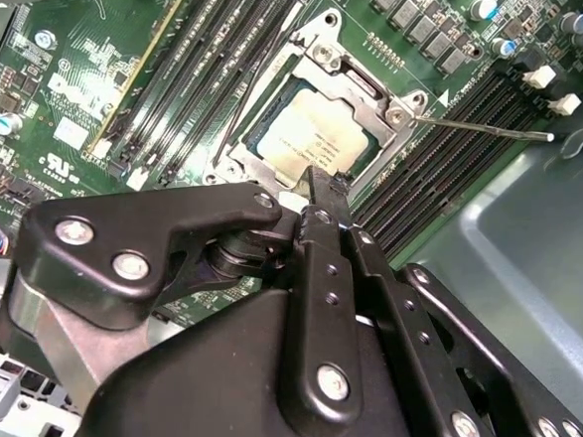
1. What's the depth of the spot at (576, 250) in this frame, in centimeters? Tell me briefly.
The z-distance from the camera to the spot at (576, 250) is 15.7 cm.
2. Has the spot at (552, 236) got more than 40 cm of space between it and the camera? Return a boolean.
false
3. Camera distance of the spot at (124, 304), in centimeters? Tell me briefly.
The distance between the lens and the spot at (124, 304) is 6.6 cm.
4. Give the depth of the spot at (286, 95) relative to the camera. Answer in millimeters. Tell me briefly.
The spot at (286, 95) sits 181 mm from the camera.
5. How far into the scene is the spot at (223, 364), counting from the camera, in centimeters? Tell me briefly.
From the viewpoint of this photo, the spot at (223, 364) is 6.5 cm away.
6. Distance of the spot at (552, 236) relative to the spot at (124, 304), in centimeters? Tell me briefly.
The spot at (124, 304) and the spot at (552, 236) sit about 17.5 cm from each other.
